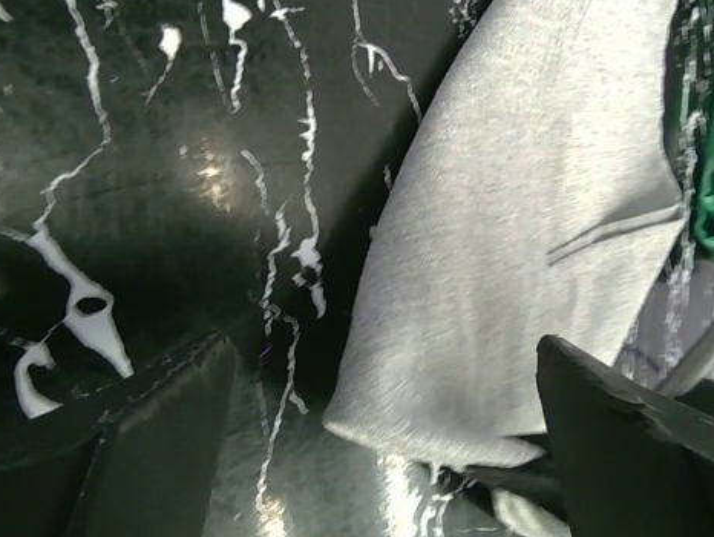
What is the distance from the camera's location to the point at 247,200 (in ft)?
0.557

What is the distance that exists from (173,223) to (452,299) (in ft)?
0.369

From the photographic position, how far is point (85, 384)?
0.473 feet

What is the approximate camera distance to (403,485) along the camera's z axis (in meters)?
0.240

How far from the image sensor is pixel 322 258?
19.2cm

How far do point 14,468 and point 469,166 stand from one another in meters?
0.182

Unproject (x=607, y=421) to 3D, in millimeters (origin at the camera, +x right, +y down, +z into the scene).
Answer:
(44, 27, 101)

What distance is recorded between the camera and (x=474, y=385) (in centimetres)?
24.7

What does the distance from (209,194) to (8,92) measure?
50mm

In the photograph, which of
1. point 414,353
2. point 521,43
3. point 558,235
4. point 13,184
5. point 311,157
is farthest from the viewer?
point 558,235

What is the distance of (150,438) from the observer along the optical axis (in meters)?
0.099

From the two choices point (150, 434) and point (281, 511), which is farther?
point (281, 511)

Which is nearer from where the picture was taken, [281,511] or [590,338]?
[281,511]

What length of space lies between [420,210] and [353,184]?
0.024 meters

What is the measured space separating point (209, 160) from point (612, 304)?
0.261m

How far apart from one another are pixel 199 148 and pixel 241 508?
10.7cm

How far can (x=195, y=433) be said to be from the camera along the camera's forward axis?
0.397ft

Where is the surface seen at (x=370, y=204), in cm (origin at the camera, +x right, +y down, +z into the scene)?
(0.5, -2.2, 20.5)

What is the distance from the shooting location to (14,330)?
132 mm

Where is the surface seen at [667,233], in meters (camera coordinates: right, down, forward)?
(0.196, -0.022, 0.364)

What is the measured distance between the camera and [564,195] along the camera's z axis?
296 millimetres

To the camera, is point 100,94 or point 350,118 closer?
point 100,94

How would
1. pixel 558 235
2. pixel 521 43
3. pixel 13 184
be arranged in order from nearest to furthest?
pixel 13 184 → pixel 521 43 → pixel 558 235
